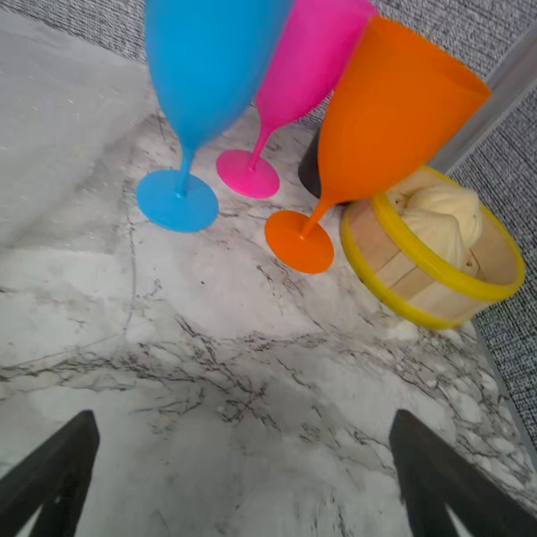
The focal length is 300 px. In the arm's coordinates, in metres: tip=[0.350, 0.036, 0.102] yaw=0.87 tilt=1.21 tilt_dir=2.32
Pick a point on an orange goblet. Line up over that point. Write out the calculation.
Orange goblet: at (407, 94)
Where the gripper would land: (193, 480)
Gap right in the picture ≈ 0.074 m
Gap up in the picture ≈ 0.156 m
Picture right, in the arm's axes = (cos(yaw), sin(yaw)) = (cos(0.87), sin(0.87)) = (0.645, 0.764)
Picture up, in the arm's axes = (-sin(yaw), cos(yaw)) = (-0.764, 0.645)
Move = gap right × picture right + gap up × picture up = 0.074 × (0.645, 0.764) + 0.156 × (-0.764, 0.645) = (-0.071, 0.157) m
New position = tip + move = (0.350, 0.036) + (-0.071, 0.157) = (0.279, 0.193) m
Distance to move = √((-0.071)² + 0.157²) = 0.172 m
Lined up already (within 0.02 m)? 0.172 ≥ 0.02, so no
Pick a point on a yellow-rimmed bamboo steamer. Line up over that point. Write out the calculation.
Yellow-rimmed bamboo steamer: at (432, 293)
Where the gripper would land: (193, 480)
Gap right in the picture ≈ 0.184 m
Gap up in the picture ≈ 0.129 m
Picture right, in the arm's axes = (cos(yaw), sin(yaw)) = (cos(0.87), sin(0.87)) = (0.645, 0.764)
Picture up, in the arm's axes = (-sin(yaw), cos(yaw)) = (-0.764, 0.645)
Move = gap right × picture right + gap up × picture up = 0.184 × (0.645, 0.764) + 0.129 × (-0.764, 0.645) = (0.020, 0.224) m
New position = tip + move = (0.350, 0.036) + (0.020, 0.224) = (0.370, 0.260) m
Distance to move = √(0.020² + 0.224²) = 0.225 m
Lined up already (within 0.02 m)? 0.225 ≥ 0.02, so no
